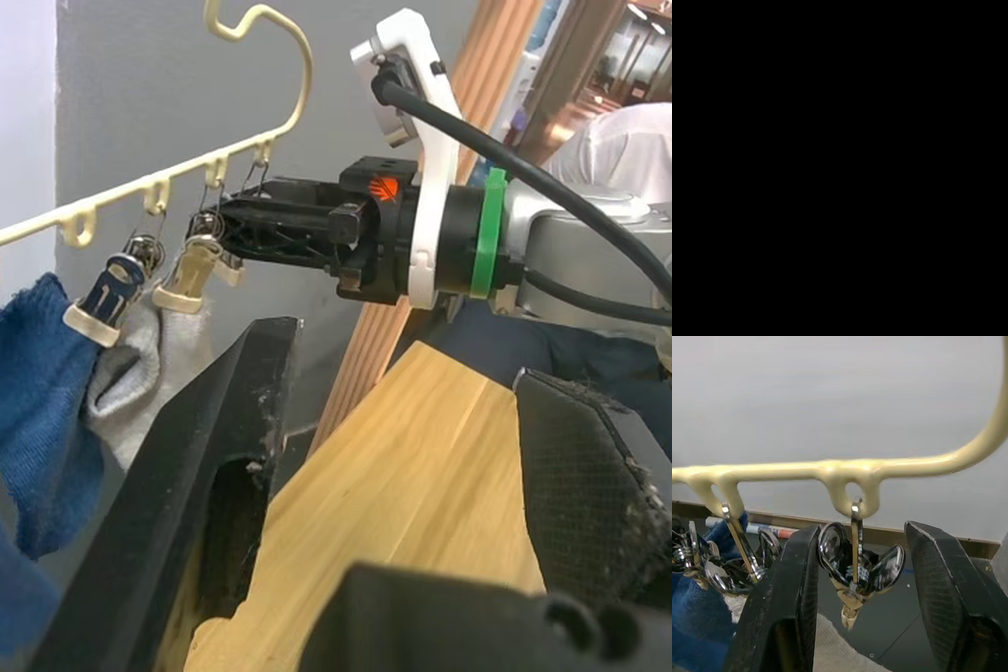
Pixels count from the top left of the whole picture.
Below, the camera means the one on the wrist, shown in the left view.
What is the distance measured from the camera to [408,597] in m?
0.043

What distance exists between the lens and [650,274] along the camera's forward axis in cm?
18.6

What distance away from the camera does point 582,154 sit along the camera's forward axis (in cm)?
88.9

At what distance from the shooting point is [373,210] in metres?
0.222

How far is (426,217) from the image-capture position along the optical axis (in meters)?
0.219

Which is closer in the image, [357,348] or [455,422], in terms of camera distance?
[455,422]

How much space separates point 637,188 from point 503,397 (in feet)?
1.774

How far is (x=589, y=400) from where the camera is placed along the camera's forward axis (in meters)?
0.079

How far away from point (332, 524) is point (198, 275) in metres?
0.248

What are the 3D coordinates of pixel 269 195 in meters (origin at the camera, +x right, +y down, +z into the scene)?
(-0.028, -0.059, 0.234)

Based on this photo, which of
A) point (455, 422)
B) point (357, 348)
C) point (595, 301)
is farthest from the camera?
point (357, 348)

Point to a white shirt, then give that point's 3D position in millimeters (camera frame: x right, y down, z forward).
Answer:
(654, 156), at (513, -290, 855)

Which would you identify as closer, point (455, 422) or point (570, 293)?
point (570, 293)

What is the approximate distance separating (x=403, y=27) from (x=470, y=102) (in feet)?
1.194

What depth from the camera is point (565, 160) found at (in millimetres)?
907

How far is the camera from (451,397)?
1.804 feet

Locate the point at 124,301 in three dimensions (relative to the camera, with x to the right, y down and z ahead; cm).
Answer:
(-8.4, -1.3, 22.4)

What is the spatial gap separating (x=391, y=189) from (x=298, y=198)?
0.126 ft
